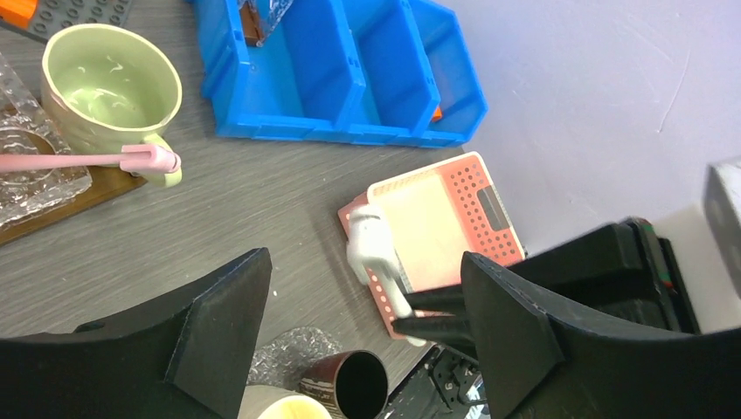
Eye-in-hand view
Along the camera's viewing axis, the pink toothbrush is 0.222 metres out.
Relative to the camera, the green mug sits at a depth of 0.336 metres.
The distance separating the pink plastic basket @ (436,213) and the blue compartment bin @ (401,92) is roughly 0.213 metres.
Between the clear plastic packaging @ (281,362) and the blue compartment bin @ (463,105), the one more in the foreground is the clear plastic packaging.
